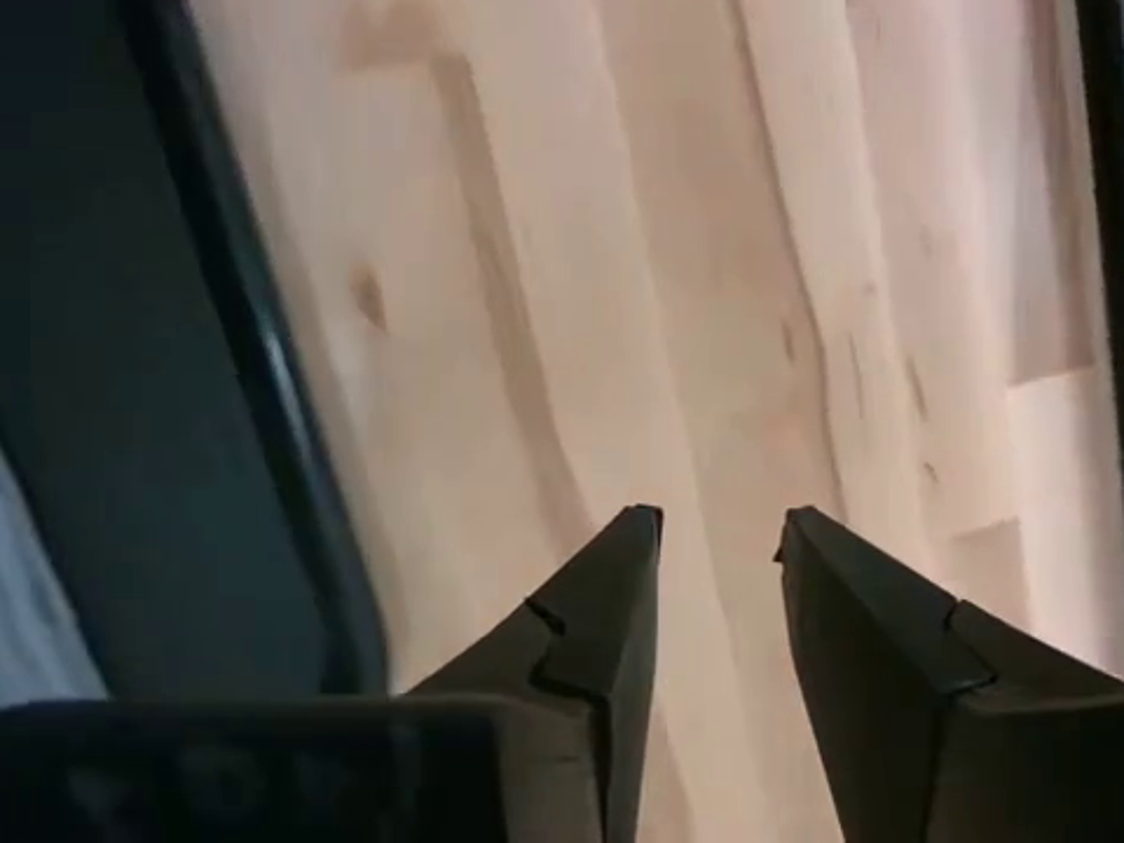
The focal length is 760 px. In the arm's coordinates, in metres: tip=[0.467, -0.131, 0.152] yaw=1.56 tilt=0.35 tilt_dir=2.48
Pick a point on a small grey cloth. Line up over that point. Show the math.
Small grey cloth: pixel (3, 656)
Where the gripper would land: (596, 429)
Error right in the picture: about -0.173 m
Error up in the picture: about -0.061 m
Picture right, in the arm's axes = (cos(yaw), sin(yaw)) = (cos(1.56), sin(1.56)) = (0.011, 1.000)
Picture up, in the arm's axes = (-sin(yaw), cos(yaw)) = (-1.000, 0.011)
Move = error right * picture right + error up * picture up = -0.173 * (0.011, 1.000) + (-0.061) * (-1.000, 0.011) = (0.059, -0.174) m
Goal = tip + move = (0.467, -0.131) + (0.059, -0.174) = (0.526, -0.305) m
Distance to move = sqrt(0.059^2 + (-0.174)^2) = 0.184 m
Lined up before the move (within 0.02 m)? 0.184 >= 0.02, so no
